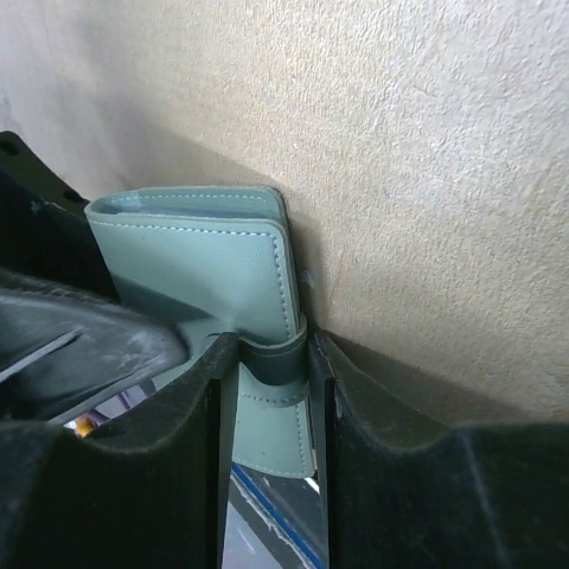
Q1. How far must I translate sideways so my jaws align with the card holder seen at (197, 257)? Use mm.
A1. left: 23 millimeters

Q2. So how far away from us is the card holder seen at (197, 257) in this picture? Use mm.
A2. roughly 139 millimeters

